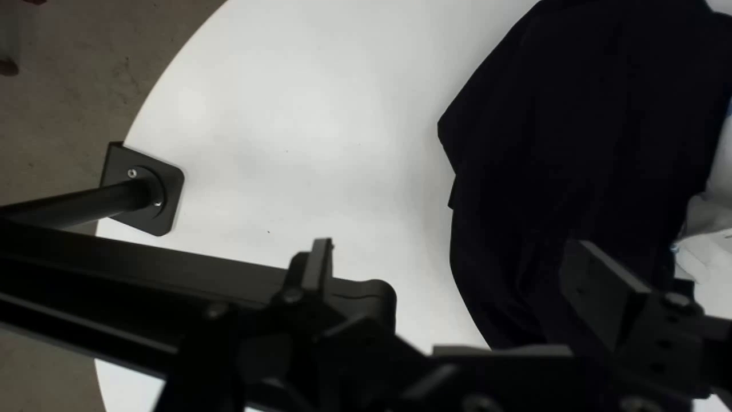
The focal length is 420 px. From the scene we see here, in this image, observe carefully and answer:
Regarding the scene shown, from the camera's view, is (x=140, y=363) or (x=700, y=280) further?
(x=700, y=280)

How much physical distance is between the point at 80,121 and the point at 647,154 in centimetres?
146.1

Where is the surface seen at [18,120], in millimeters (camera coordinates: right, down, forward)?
(-1078, -265, 1300)

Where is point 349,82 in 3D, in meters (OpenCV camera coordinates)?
(-0.016, -0.120, 0.407)

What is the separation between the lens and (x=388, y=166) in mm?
416

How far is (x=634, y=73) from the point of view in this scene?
0.333 metres

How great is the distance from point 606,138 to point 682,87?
7.2 cm

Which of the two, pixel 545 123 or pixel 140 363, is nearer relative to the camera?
pixel 140 363

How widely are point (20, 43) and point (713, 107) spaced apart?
1.655m

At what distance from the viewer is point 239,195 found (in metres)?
0.442

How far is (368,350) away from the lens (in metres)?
0.088

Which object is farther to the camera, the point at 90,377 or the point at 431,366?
the point at 90,377

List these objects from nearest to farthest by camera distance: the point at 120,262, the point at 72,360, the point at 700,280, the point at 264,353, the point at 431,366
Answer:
1. the point at 431,366
2. the point at 264,353
3. the point at 120,262
4. the point at 700,280
5. the point at 72,360

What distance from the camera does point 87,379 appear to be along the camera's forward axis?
4.516 ft

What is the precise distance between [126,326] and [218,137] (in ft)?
0.930

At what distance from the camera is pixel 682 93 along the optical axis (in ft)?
1.086

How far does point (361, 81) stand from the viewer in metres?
0.406

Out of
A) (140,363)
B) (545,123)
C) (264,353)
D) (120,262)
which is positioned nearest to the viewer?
(264,353)

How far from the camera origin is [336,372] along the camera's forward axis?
94 millimetres

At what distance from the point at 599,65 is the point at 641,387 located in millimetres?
327

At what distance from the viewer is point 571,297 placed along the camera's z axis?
0.506 feet

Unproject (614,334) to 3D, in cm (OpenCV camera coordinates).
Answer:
(7.7, 4.0, 13.0)

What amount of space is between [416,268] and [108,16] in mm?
1278
